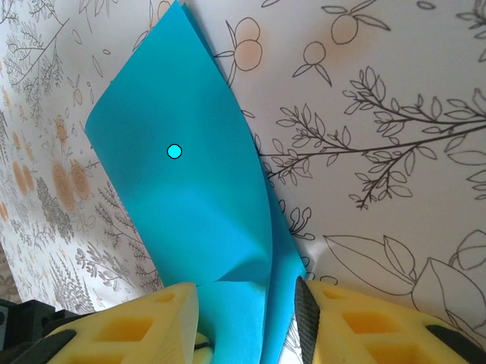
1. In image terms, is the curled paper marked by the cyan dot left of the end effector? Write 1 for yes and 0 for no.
1
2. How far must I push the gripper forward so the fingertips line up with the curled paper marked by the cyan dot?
about 4.8 centimeters
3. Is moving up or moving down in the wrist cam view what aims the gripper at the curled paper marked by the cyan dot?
up
